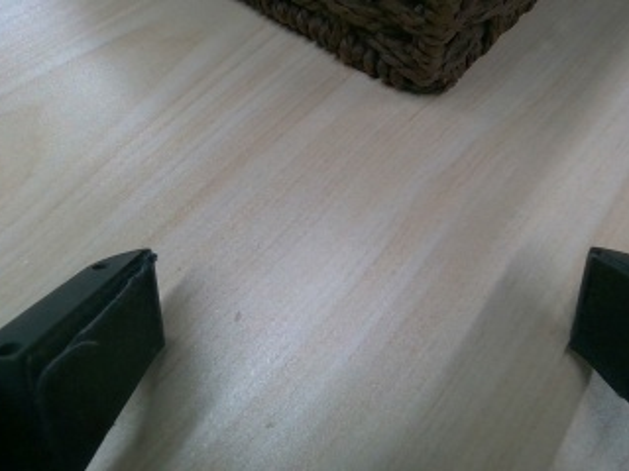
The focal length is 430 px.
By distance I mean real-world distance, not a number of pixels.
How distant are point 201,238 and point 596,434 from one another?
0.421ft

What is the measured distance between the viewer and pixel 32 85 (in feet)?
0.595

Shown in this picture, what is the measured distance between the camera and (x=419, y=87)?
0.540 feet

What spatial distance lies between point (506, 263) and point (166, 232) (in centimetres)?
11.2

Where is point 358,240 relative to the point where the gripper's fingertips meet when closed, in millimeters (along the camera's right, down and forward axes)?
(2, -6, 27)

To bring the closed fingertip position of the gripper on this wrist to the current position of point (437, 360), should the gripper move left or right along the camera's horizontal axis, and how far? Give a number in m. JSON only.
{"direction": "right", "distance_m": 0.023}

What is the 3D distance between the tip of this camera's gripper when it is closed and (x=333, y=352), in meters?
0.029

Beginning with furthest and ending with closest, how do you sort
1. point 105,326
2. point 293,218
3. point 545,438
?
point 293,218 → point 545,438 → point 105,326

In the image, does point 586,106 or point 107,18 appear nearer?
point 586,106

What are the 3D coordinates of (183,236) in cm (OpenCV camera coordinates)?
(-4.4, 0.0, 14.4)

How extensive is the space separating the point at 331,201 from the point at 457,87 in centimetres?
7.3

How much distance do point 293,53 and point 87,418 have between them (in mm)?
158

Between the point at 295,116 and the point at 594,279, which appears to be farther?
the point at 295,116

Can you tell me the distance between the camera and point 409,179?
150mm

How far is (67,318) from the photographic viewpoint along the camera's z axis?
6.7 cm

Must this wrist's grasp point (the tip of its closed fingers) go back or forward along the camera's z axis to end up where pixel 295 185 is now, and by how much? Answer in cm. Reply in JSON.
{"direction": "forward", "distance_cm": 3.8}

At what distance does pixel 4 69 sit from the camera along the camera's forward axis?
187 mm

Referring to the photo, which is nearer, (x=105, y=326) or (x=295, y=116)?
(x=105, y=326)

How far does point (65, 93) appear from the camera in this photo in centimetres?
17.8

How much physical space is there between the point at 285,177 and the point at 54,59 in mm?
123

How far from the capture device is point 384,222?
0.142 meters

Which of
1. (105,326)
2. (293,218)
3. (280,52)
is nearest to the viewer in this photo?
(105,326)

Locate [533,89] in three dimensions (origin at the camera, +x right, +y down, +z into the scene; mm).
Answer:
(87, -58, 166)

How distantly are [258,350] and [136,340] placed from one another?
4.6 cm

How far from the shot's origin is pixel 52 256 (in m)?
0.144

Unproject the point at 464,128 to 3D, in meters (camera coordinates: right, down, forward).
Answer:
(0.057, -0.040, 0.159)

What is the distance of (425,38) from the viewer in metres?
0.146
